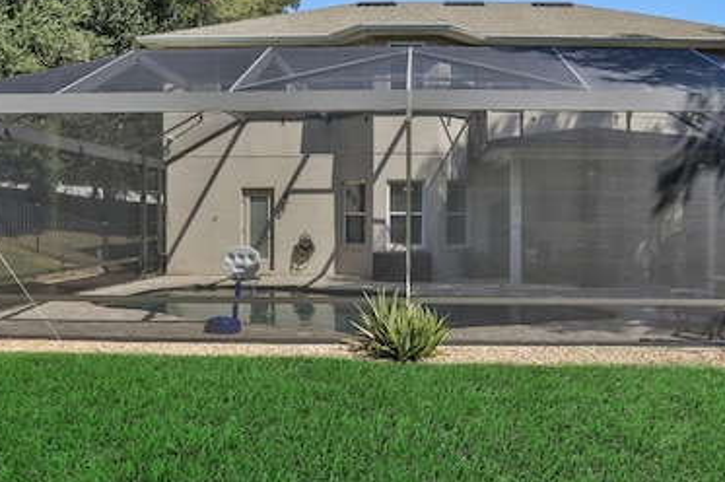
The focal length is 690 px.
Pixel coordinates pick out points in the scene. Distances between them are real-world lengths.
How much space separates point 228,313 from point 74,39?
48.7ft

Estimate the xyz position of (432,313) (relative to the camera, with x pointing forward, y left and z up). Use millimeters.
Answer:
(8147, -847, -867)

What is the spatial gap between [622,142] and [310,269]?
24.8ft

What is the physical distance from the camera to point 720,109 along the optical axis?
7.90 meters

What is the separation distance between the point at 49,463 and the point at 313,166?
10.8m

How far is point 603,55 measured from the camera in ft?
34.1

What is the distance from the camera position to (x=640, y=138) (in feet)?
29.4

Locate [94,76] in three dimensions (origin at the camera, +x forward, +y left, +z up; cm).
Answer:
(952, 362, 223)

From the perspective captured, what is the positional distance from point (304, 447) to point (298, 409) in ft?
2.85

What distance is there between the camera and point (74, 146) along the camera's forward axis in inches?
462

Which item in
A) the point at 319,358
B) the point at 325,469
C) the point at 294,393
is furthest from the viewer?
the point at 319,358

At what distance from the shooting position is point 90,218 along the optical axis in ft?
40.6

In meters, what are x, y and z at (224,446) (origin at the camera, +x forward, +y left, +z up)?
(4.76, 0.93, -1.39)

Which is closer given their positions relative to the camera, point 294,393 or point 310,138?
point 294,393

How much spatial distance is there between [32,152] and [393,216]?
268 inches

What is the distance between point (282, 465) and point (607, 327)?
5974 millimetres

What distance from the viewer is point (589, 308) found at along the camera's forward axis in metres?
8.71

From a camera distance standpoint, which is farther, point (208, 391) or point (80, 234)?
point (80, 234)

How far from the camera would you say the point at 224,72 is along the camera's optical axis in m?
9.89

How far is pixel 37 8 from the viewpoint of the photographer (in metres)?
21.5

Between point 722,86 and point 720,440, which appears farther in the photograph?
point 722,86

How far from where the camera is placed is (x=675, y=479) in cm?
423

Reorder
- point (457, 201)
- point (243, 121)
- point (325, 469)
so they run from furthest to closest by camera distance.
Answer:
point (243, 121) → point (457, 201) → point (325, 469)
